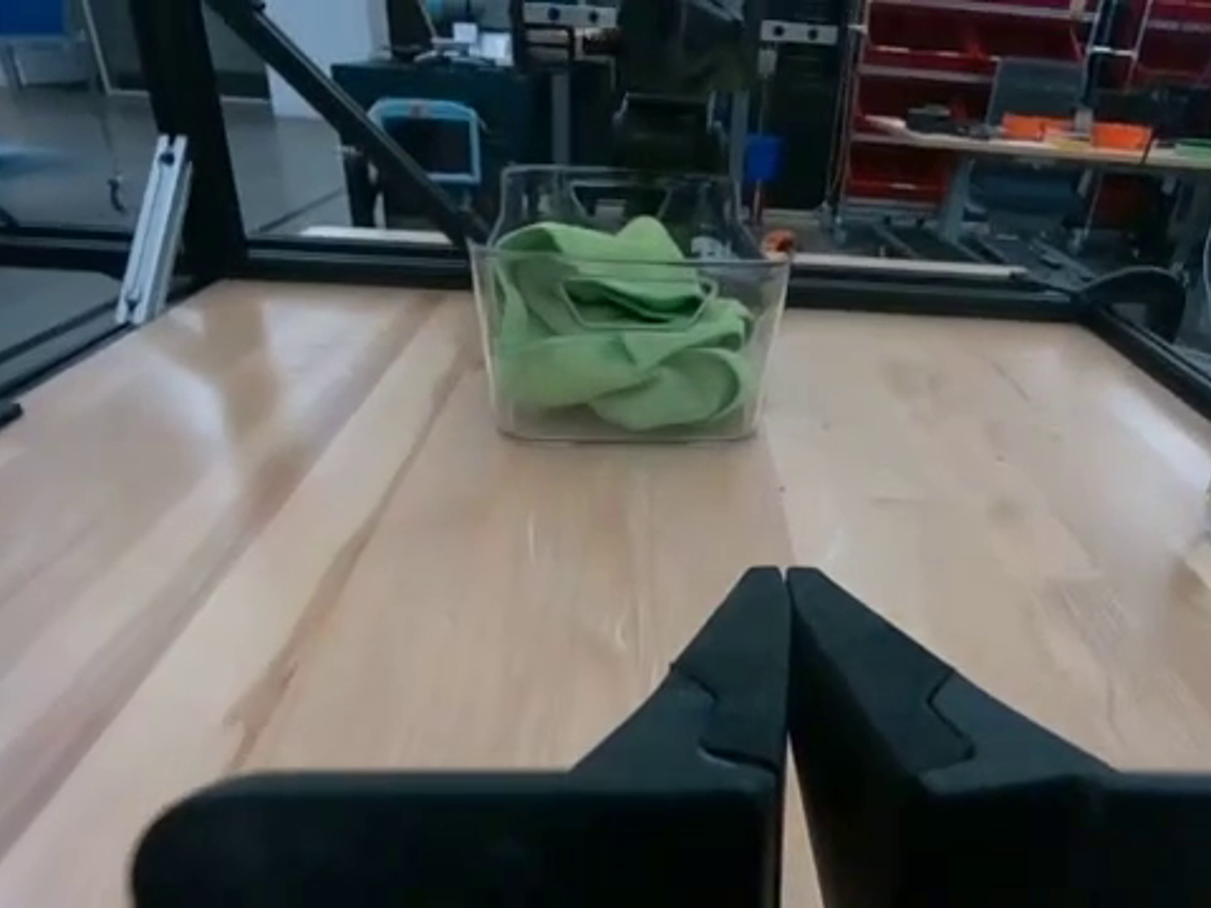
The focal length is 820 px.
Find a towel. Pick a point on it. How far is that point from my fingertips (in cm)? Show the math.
Where the fingertips would meet: pixel (788, 597), depth ≈ 10.9 cm
Towel: pixel (624, 336), depth ≈ 42.7 cm
Forward = object depth − fingertip depth = 42.7 − 10.9 = 31.8 cm
Right of the fingertips ≈ -5.4 cm
Down from the fingertips ≈ -8.2 cm
Straight-line distance = √(forward² + right² + down²) = √(31.8² + (-5.4)² + (-8.2)²) = 33.3 cm
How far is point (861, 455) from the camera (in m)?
0.457
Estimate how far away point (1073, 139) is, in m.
2.766
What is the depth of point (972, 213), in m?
3.315
